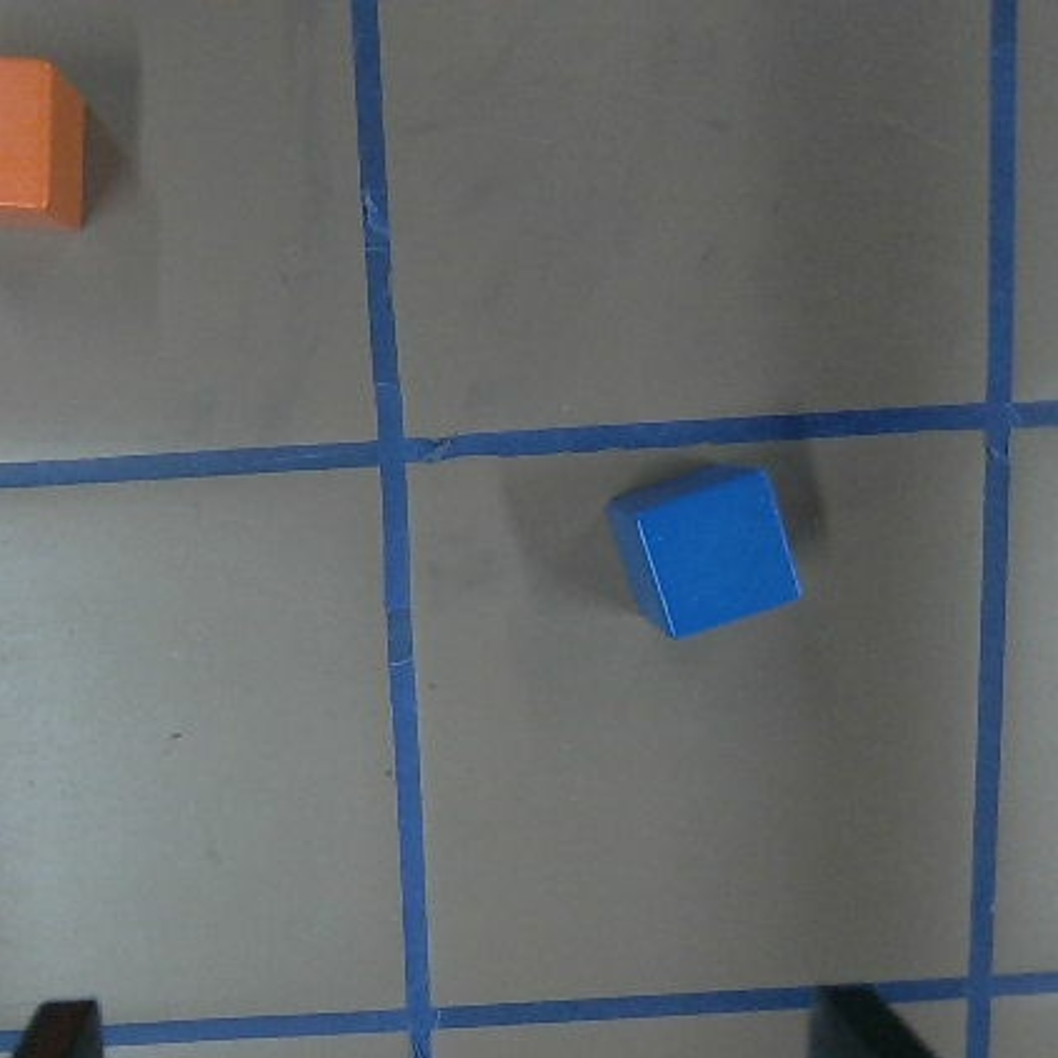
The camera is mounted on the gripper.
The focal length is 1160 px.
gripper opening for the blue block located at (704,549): 6 cm
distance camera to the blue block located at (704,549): 41 cm
